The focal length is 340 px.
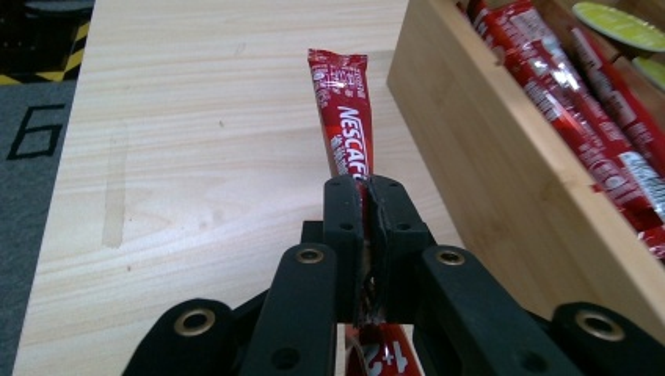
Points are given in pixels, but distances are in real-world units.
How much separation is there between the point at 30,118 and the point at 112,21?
935 mm

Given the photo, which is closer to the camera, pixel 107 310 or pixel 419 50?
pixel 107 310

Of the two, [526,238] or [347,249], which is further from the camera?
[526,238]

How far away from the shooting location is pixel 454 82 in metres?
0.173

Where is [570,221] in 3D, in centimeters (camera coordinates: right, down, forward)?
(8.3, 1.2, 11.9)

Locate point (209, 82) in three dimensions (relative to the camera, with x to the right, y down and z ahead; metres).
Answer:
(-0.087, -0.075, 0.239)

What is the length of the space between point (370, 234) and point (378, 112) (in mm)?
162

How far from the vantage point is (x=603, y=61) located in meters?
0.159

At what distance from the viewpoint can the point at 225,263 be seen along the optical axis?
6.58 inches

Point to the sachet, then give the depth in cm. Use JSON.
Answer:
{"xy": [345, 118], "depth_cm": 12.7}

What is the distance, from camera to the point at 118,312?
5.93 inches

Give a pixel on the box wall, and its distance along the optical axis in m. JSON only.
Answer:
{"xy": [485, 148], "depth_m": 0.157}

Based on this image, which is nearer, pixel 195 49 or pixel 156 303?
pixel 156 303

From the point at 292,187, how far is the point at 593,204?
0.138 metres

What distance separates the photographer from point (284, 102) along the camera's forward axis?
23.4cm

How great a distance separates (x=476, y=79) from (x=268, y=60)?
16.0 centimetres

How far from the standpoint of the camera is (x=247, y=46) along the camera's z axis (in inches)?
10.45

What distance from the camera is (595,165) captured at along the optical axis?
13.5 centimetres

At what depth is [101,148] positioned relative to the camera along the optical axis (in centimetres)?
19.9
